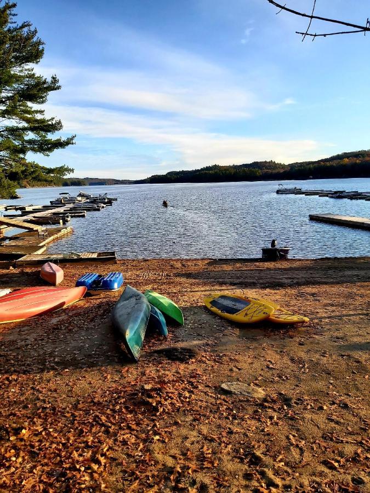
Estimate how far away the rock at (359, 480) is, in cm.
405.5
